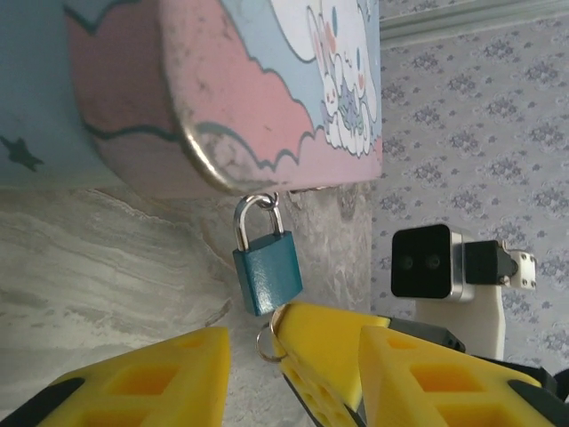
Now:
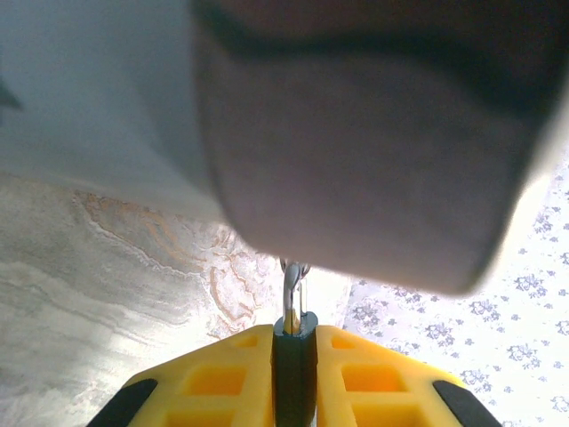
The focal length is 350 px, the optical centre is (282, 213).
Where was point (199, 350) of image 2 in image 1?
on the gripper
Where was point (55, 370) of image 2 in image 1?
[73, 298]
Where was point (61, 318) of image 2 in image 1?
[67, 257]
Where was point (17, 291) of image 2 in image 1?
[24, 234]
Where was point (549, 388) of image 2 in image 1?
out of view
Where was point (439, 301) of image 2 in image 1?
hidden
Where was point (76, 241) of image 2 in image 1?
[63, 195]
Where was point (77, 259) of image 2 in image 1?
[68, 210]
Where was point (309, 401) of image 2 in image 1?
moved
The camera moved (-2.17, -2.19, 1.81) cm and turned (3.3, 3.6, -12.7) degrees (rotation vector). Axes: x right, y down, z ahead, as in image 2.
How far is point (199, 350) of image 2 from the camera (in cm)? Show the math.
Match in image 1: it moves with the camera, so can't triangulate
Estimated depth ~ 7.5 cm
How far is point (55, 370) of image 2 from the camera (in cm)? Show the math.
Match in image 1: (73, 298)
Lens distortion: small
With the camera's turn undone = (73, 298) rotated by (-3.3, -3.6, 12.7) degrees = (22, 270)
Parallax in y = 270 - 370 = -100 px
Pixels from centre = 270 - 213 = 57 px
Depth = (focal length * move down - pixels from centre * move ahead) / parallax = (350 * (-2.19) - 57 * 1.81) / (-100) = (-766.5 - 103.17) / (-100) = -869.67 / (-100) = 8.7 cm
